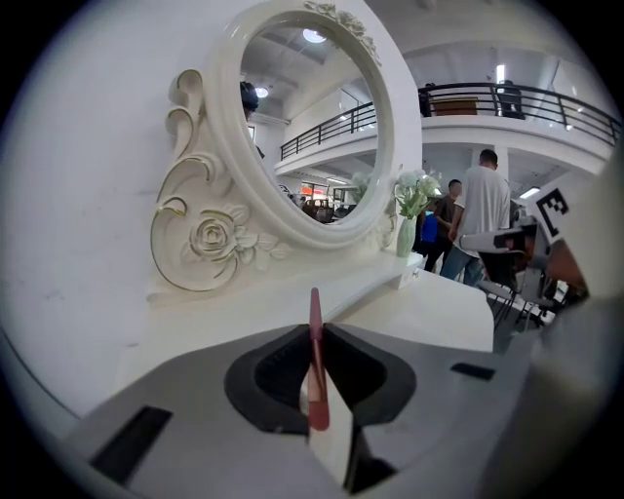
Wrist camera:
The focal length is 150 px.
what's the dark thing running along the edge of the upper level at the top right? it's a metal railing.
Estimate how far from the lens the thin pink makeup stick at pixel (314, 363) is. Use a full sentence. The estimated depth of the thin pink makeup stick at pixel (314, 363) from the camera is 91 mm.
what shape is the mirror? oval
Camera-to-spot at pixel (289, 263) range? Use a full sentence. In camera coordinates, the spot at pixel (289, 263) has a depth of 273 mm.
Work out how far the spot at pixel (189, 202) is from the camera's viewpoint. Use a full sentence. The depth of the spot at pixel (189, 202) is 148 mm.
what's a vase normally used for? it's used for holding flowers.
